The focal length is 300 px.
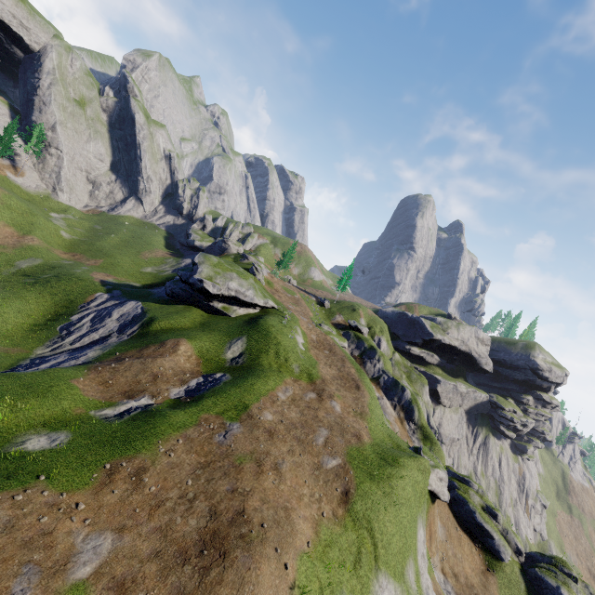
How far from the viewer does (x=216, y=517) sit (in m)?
15.6

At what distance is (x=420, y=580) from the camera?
22078 millimetres

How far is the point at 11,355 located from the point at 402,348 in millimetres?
62596

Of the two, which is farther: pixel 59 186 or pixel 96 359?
pixel 59 186

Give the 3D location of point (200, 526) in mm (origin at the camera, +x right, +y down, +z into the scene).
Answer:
(-4914, 11591, 15047)

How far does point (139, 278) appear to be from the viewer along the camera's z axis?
5534cm

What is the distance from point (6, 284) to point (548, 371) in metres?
101

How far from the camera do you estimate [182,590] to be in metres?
12.7

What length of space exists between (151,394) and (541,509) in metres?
88.7

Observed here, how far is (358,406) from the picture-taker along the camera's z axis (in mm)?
31766

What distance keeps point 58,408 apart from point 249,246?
58.3 m

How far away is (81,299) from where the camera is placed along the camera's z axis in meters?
41.3

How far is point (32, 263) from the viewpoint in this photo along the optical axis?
151 ft

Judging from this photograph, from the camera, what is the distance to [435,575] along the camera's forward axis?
2498cm

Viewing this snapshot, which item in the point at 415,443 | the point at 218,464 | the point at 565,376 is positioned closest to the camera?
the point at 218,464

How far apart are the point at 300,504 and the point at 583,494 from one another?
105038mm

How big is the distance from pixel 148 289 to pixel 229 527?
131 feet

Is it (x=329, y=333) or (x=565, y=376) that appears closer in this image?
(x=329, y=333)

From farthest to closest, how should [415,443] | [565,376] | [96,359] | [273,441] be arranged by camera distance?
[565,376]
[415,443]
[96,359]
[273,441]

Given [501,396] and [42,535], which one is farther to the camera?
[501,396]

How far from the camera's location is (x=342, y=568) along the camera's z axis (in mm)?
17391

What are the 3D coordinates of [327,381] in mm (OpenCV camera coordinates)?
(3444, 9589, 33906)

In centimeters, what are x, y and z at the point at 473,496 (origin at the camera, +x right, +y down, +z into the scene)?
(1978, 2239, 3341)
